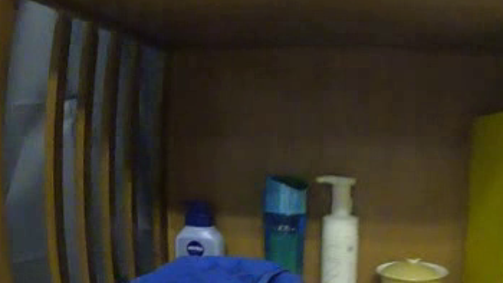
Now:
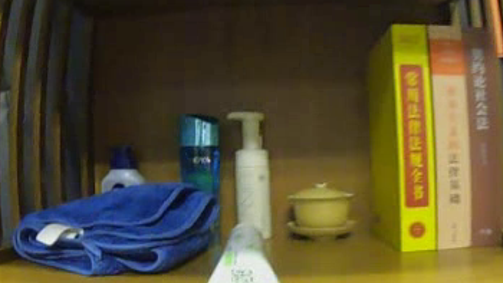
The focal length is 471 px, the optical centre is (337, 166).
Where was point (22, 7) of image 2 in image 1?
[81, 55]
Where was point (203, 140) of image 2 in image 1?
[289, 206]
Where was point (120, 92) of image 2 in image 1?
[197, 138]
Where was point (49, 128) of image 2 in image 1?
[119, 184]
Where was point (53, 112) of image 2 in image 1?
[123, 166]
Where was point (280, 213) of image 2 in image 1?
out of view
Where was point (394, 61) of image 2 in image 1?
out of view
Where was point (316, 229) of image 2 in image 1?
out of view
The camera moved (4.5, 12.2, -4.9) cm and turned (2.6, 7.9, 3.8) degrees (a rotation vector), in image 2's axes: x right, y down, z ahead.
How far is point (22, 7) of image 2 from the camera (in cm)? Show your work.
Same point in image 1: (81, 55)
Lens distortion: too large to triangulate
Depth ≈ 42.3 cm
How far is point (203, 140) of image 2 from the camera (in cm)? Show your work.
Same point in image 1: (289, 206)
Lens distortion: too large to triangulate
Depth ≈ 58.0 cm
